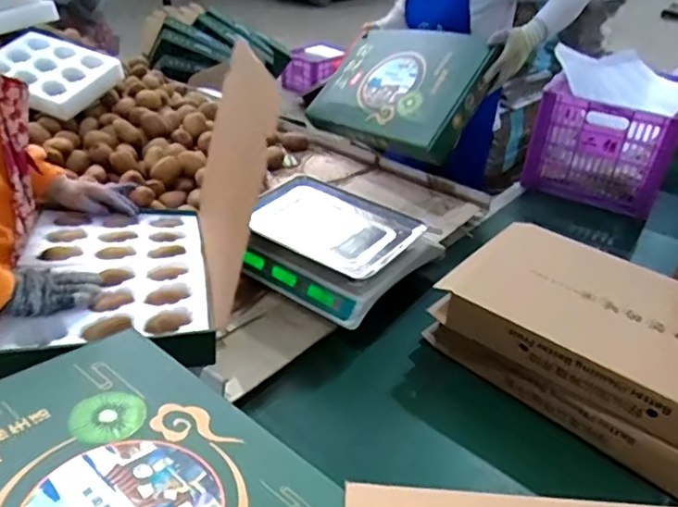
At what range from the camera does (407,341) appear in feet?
3.450

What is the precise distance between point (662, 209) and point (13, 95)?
143.8 centimetres

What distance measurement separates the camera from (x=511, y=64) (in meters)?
1.306

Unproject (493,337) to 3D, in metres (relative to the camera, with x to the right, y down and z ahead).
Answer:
(0.241, 0.131, 0.914)

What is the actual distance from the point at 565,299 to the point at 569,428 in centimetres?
19.9

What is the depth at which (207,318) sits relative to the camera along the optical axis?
883mm

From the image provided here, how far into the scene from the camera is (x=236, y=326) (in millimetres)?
994

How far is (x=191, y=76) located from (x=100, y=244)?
1749mm

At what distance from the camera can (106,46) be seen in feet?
7.088

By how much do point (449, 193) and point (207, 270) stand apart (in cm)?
66.6

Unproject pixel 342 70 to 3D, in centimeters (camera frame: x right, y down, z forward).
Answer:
(0.8, -45.6, 145.5)

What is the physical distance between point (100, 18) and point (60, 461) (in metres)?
1.964

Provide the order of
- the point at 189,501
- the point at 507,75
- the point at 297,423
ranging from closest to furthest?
1. the point at 189,501
2. the point at 297,423
3. the point at 507,75

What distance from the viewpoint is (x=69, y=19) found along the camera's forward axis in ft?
6.503

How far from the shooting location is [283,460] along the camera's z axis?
497mm

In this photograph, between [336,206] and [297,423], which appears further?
[336,206]

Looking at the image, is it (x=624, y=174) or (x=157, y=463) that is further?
(x=624, y=174)

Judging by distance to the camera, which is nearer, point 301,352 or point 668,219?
point 301,352

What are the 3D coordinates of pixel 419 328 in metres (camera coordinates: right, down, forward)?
(0.144, 0.135, 1.047)

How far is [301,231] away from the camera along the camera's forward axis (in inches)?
41.91

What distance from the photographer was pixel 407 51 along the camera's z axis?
131.7 cm

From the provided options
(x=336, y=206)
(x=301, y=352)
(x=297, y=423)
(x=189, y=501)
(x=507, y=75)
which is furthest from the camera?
(x=507, y=75)

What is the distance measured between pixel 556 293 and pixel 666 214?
0.723m
